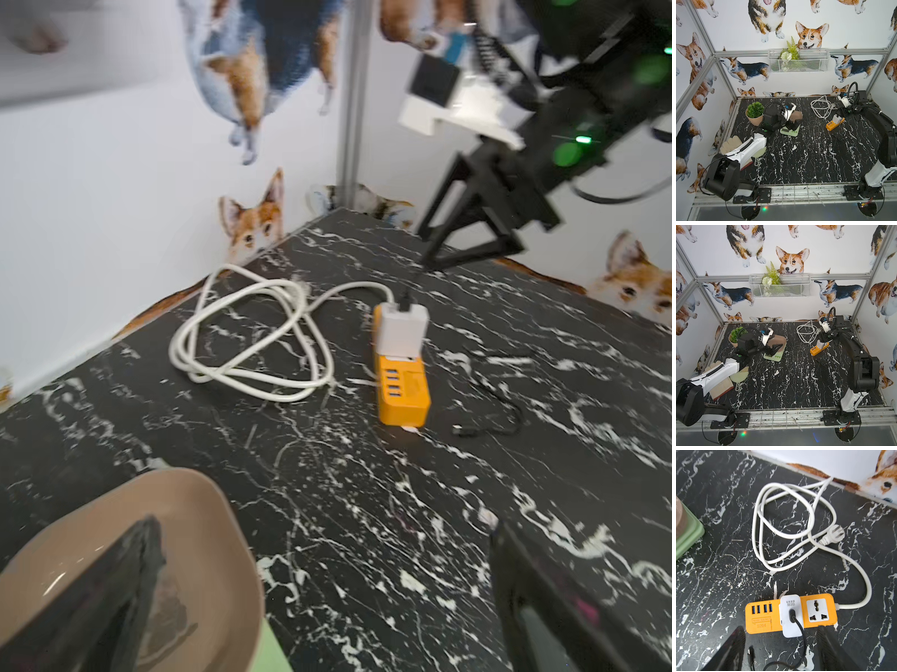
Centering the claw on the beige tray seen at (x=194, y=552) means moving it 90mm to the left and 160mm down.
The distance from the camera to the beige tray seen at (x=194, y=552) is 261mm.
